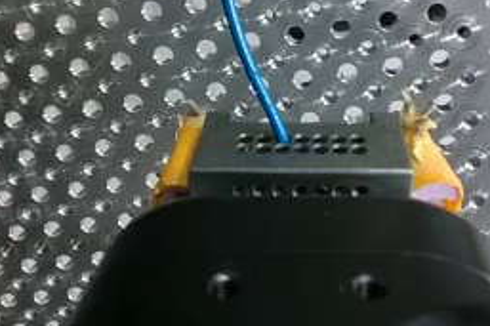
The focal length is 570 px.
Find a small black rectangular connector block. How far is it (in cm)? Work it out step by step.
Pixel: (344, 159)
Endpoints: (197, 154), (407, 156)
Size in pixels = sqrt((407 - 197)^2 + (156 - 154)^2) = 210 px
Real size ≈ 4.1 cm
Depth = focal length * real size / size in pixels = 570 * 4.1 / 210 = 11.1 cm
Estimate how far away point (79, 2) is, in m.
0.255
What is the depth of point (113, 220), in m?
0.291
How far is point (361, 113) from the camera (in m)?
0.269
